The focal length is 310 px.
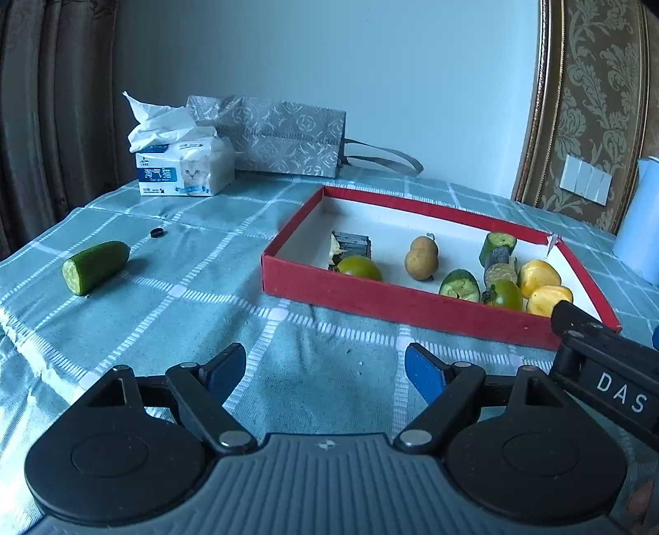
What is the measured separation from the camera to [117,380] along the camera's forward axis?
0.078 metres

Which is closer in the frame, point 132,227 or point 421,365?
point 421,365

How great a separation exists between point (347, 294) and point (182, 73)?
0.884 metres

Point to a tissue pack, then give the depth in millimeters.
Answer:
(183, 167), 369 millimeters

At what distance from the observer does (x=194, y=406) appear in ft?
0.232

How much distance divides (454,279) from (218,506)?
0.216 metres

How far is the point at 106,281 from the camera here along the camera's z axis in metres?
0.222

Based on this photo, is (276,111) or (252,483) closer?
(252,483)

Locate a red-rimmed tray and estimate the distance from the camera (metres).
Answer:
(396, 298), 0.199 metres

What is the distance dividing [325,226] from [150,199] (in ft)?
0.864

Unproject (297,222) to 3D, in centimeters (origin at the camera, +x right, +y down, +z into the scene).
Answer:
(-2.7, -4.8, 28.4)

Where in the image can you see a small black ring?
(157, 233)

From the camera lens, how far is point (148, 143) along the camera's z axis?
1.181ft

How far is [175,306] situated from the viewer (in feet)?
0.687

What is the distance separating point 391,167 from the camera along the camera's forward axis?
0.578 meters

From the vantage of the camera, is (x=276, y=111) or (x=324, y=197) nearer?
(x=324, y=197)

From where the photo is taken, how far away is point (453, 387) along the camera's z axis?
3.19 inches

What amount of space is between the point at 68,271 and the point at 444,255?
35.9 centimetres

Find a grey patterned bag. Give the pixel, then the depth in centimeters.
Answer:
[280,136], 47.2 centimeters

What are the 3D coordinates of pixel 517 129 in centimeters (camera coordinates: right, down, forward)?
(46.3, -35.1, 57.9)

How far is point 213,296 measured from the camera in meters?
0.222
